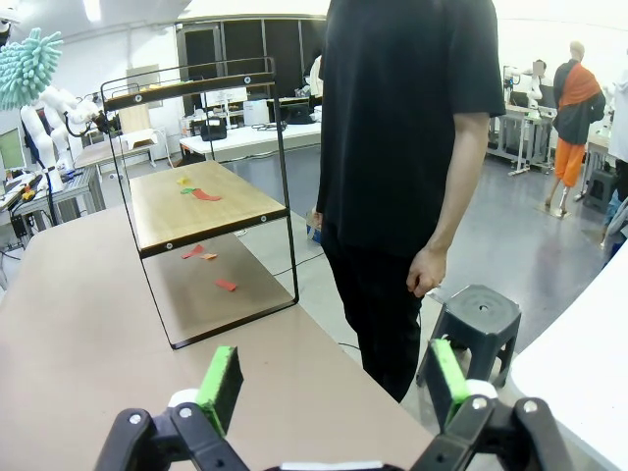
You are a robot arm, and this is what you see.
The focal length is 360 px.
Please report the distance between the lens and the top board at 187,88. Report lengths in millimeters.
359
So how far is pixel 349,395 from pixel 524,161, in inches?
184.8
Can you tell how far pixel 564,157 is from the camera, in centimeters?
249.2
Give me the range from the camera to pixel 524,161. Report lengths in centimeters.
399.0
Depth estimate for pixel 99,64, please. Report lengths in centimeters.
461.5
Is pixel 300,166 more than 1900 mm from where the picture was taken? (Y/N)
Y
